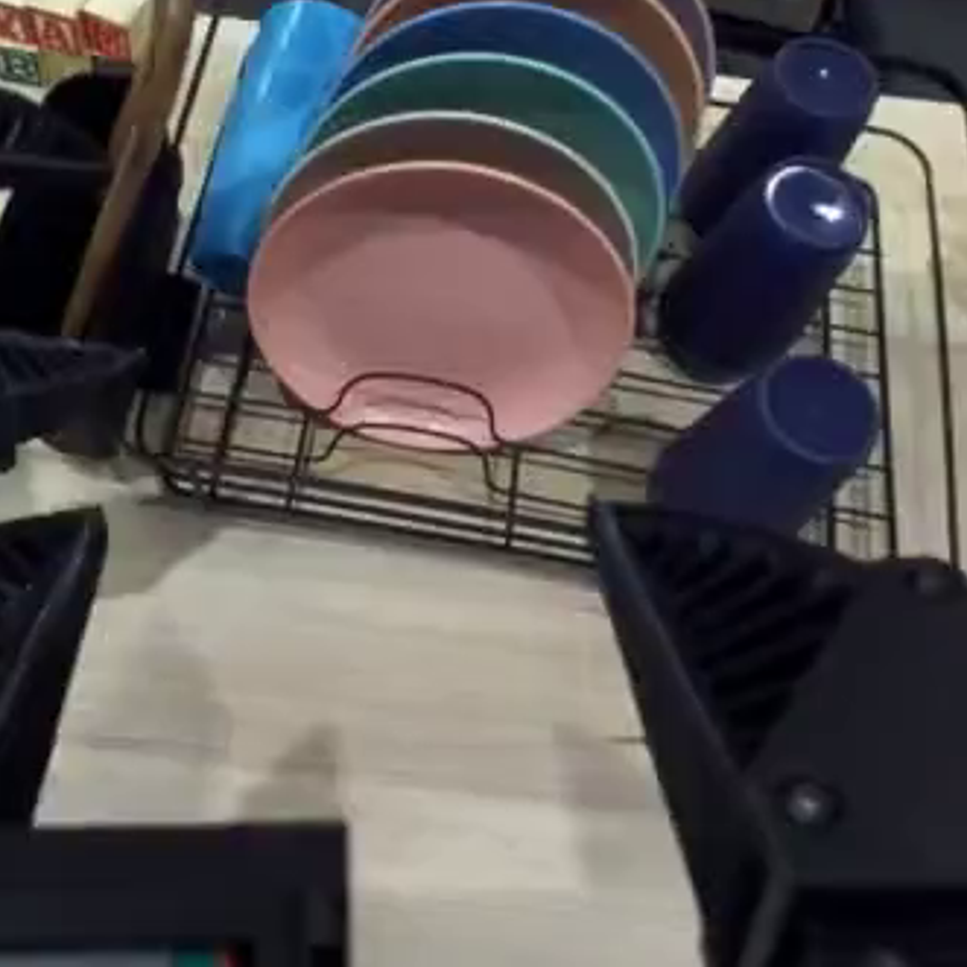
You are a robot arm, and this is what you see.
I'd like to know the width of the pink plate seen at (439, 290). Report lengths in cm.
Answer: Looks like 17.3 centimeters.
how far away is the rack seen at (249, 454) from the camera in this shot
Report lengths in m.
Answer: The camera is 0.552 meters from the rack seen at (249, 454).
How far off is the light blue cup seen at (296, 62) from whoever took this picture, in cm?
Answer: It's 54.8 centimeters away.
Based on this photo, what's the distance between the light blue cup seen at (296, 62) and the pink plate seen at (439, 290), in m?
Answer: Estimated: 0.151 meters.
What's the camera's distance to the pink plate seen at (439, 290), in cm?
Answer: It's 49.4 centimeters away.
